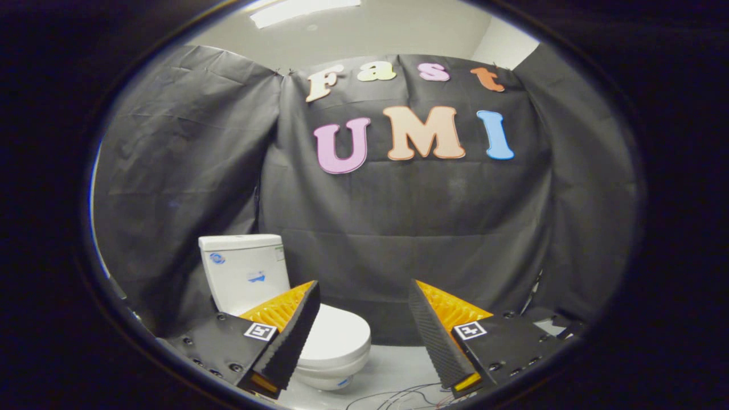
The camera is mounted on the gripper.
[INFO] camera-to-black cloth wall located at (398, 228) distance: 79 cm
[INFO] the point at (370, 174) distance from lens: 81 cm
[INFO] farther one between the point at (346, 126) and the toilet lid located at (336, 336): the point at (346, 126)
